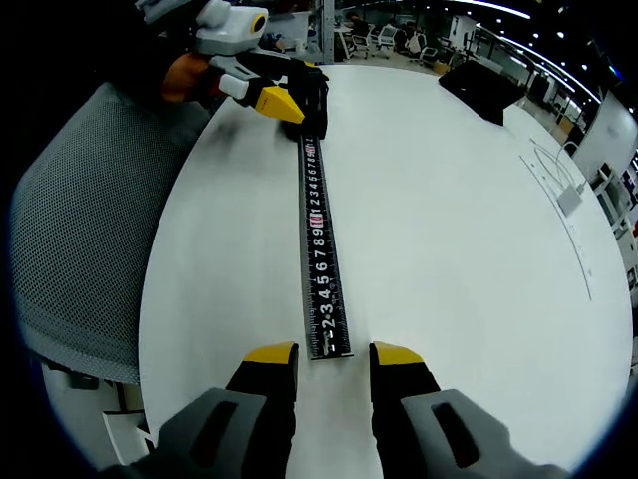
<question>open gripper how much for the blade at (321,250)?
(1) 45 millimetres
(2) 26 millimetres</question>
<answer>2</answer>
